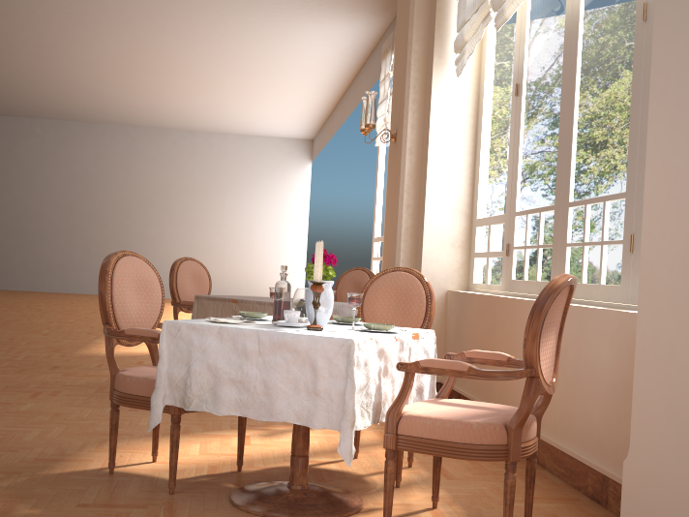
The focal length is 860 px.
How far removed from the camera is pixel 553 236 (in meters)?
4.61

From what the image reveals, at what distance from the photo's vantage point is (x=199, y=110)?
17.6m

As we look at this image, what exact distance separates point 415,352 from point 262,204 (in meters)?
17.5

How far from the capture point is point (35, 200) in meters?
19.8

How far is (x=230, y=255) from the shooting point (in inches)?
804

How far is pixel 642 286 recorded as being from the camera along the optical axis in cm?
253

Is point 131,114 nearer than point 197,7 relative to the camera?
No

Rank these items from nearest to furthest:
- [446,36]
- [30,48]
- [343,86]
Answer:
[446,36]
[30,48]
[343,86]

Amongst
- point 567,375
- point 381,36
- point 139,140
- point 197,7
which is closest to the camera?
point 567,375

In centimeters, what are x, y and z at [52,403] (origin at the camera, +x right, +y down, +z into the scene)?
(-176, 87, 515)

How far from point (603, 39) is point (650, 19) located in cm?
50

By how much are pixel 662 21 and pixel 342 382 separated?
1.47 meters

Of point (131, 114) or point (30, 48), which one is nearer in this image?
point (30, 48)

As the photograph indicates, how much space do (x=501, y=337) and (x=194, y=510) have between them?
2.35 metres

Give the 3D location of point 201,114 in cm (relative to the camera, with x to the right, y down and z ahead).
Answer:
(-301, -302, 1808)

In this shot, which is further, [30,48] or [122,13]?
[30,48]

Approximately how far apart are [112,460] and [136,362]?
13.0ft

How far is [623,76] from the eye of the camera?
3.90m

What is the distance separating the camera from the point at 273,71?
44.9ft

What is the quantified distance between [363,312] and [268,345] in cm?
128

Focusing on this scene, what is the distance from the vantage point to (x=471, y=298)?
18.2ft

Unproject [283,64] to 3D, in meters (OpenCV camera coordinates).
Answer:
(-0.94, -2.98, 13.19)

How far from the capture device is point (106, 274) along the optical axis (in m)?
3.56
